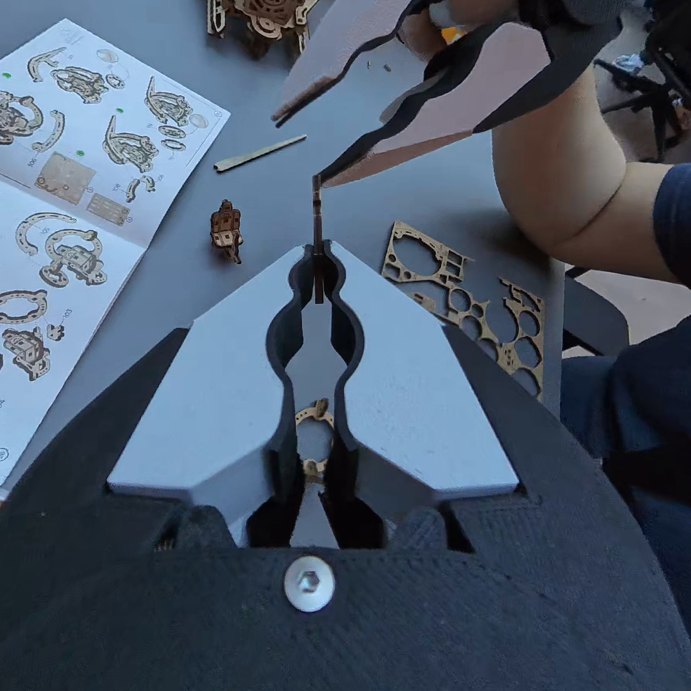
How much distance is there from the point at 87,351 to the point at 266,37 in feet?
0.961

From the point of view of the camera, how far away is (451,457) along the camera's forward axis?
73 mm

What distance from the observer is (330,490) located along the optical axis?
0.979ft

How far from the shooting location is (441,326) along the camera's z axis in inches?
3.83

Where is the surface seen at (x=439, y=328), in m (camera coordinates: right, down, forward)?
(0.021, -0.005, 0.097)

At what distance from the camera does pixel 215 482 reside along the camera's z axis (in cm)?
6.8

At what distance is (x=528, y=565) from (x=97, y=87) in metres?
0.368

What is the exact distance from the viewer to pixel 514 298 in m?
0.425

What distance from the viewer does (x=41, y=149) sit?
9.79 inches

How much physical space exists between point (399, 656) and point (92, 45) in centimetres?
40.6

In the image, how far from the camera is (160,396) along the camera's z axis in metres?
0.080

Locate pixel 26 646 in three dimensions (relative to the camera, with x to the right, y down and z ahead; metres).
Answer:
(-0.034, 0.031, 0.049)

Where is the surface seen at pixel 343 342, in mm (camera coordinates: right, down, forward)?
(-1, -2, 107)

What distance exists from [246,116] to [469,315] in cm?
26.3

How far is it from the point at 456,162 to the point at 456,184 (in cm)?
3.0

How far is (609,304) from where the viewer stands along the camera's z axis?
0.652m

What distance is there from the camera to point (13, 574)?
5.7 centimetres
